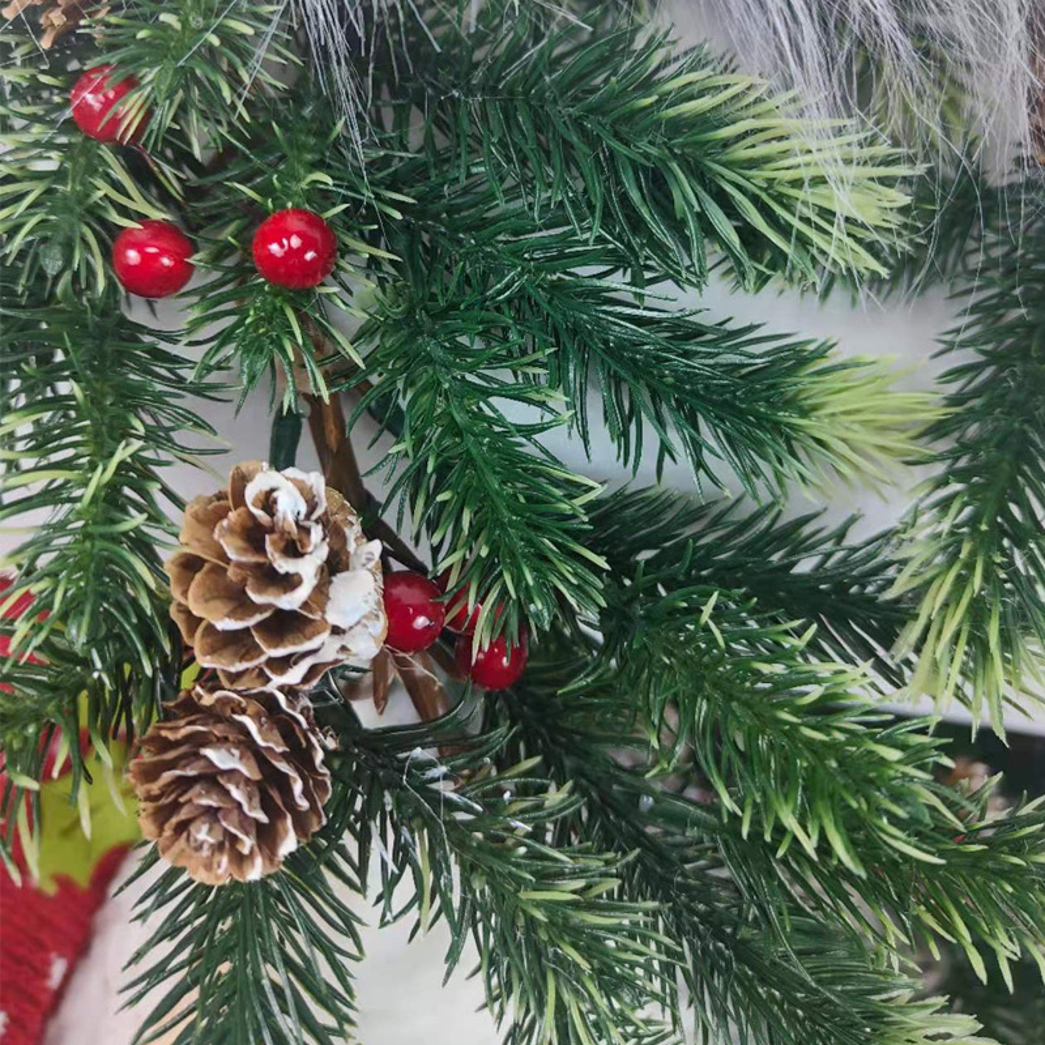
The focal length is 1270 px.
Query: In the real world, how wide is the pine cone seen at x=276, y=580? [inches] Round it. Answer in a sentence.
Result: From the image, the width of the pine cone seen at x=276, y=580 is estimated at 1 inch.
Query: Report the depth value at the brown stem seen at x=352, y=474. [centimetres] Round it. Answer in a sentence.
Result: Seen from the camera, the brown stem seen at x=352, y=474 lies at a depth of 21 centimetres.
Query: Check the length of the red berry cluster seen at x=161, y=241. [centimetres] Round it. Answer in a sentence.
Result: Physically, the red berry cluster seen at x=161, y=241 is about 4 centimetres in length.
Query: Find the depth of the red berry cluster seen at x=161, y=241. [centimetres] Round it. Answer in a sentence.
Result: The camera sees the red berry cluster seen at x=161, y=241 at a depth of 18 centimetres.
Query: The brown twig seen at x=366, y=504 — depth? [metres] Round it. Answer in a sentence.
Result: The depth of the brown twig seen at x=366, y=504 is 0.21 metres.
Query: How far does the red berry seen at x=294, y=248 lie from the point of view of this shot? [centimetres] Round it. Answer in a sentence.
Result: The depth of the red berry seen at x=294, y=248 is 18 centimetres.
